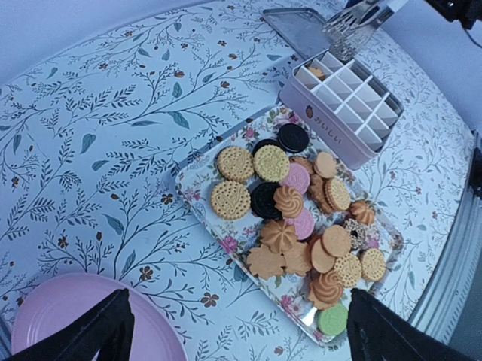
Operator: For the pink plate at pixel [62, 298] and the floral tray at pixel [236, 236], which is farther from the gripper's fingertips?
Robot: the pink plate
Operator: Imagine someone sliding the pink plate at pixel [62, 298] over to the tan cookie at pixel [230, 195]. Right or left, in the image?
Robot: right
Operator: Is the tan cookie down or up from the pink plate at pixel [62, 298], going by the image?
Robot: up
